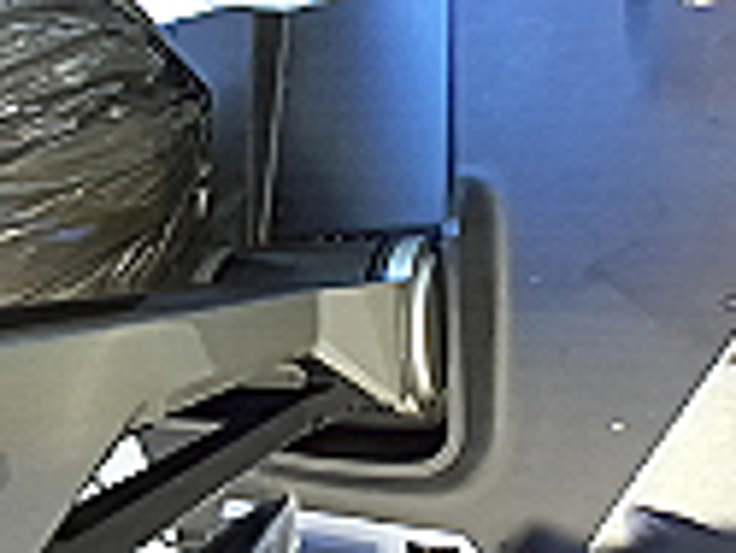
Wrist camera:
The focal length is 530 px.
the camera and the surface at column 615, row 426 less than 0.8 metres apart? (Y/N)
Y

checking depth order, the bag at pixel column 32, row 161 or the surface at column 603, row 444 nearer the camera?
the bag at pixel column 32, row 161

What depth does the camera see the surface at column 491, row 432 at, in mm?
363 millimetres

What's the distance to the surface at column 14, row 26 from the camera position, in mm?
270 millimetres

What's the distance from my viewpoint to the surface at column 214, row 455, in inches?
8.3 inches

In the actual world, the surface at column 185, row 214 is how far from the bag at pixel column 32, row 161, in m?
0.122 metres

